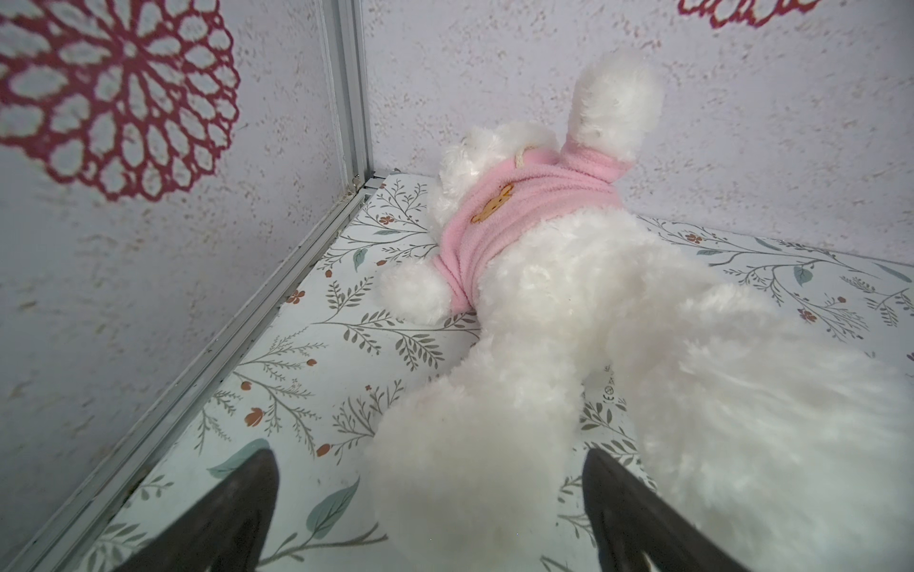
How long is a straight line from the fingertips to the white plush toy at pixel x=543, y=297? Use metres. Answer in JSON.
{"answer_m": 0.107}

